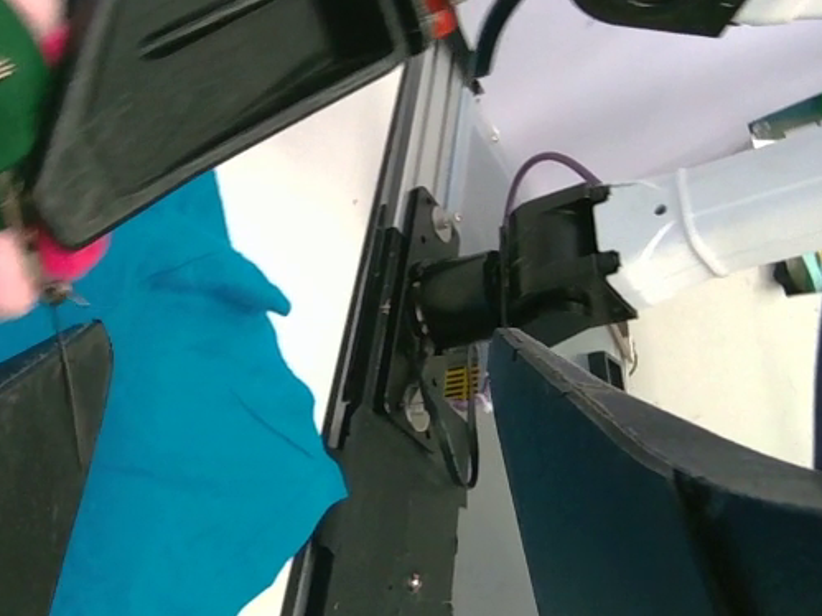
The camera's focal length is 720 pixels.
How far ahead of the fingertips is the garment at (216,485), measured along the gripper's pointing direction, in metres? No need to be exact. roughly 0.04 metres
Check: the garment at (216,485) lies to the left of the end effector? yes
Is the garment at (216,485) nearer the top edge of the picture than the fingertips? no
